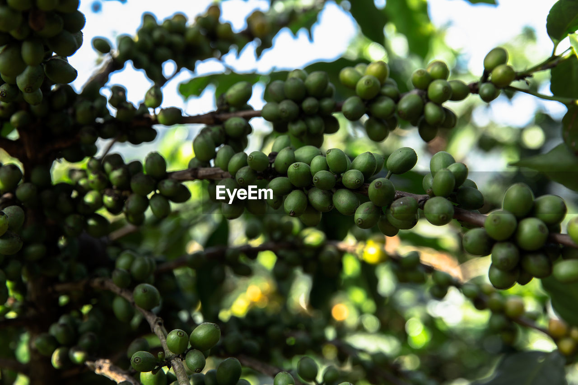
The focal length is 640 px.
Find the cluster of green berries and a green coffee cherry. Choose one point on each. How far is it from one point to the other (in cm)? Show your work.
Cluster of green berries: pixel (524, 240), depth ≈ 27.5 cm
Green coffee cherry: pixel (518, 200), depth ≈ 28.1 cm
Difference across the image ≈ 1.7 cm
Depth difference = 28.1 − 27.5 = 0.6 cm
Total distance = √(difference across the image² + depth difference²) = √(1.7² + 0.6²) = 1.8 cm
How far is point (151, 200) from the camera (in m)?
0.39
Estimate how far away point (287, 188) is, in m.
0.33
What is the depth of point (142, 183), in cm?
37.4
